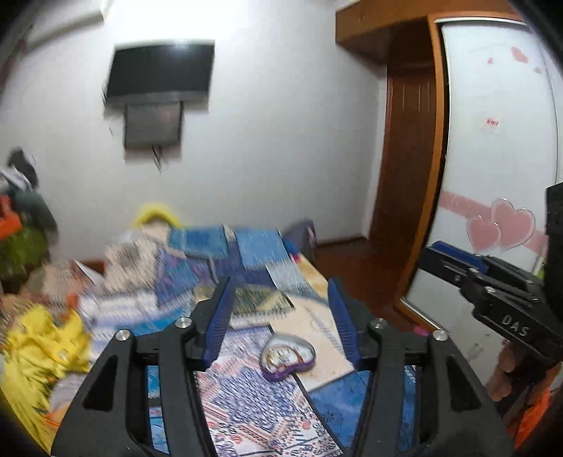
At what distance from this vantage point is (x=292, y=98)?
145.6 cm

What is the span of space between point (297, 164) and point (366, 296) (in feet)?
3.821

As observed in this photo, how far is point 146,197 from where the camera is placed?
1259 millimetres

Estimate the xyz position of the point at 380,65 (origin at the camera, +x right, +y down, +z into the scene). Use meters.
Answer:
(1.041, -1.704, 1.632)

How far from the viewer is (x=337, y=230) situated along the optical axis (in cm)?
215.6

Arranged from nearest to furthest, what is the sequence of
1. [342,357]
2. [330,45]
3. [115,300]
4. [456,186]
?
1. [342,357]
2. [115,300]
3. [456,186]
4. [330,45]

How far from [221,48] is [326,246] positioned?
78.98 inches

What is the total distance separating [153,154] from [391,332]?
4.977 feet

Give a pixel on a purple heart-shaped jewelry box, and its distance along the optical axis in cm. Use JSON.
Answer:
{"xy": [288, 356], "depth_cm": 33.6}

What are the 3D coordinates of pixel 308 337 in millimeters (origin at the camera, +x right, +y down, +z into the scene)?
(53, 225, 397)

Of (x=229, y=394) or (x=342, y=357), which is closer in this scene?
(x=229, y=394)

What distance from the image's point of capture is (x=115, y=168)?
1.082 metres

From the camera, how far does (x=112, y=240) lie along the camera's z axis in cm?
121.4

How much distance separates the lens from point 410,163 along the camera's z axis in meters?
1.662

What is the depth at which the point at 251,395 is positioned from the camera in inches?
10.65

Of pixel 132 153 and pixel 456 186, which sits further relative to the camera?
pixel 132 153

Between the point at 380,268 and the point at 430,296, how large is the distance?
810 millimetres

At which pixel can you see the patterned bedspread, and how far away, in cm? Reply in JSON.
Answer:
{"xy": [246, 404], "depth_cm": 25.2}

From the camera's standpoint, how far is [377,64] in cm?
162.8

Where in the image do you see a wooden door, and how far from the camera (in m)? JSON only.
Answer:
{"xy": [408, 183], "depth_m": 1.708}

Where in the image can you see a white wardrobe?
(499,140)
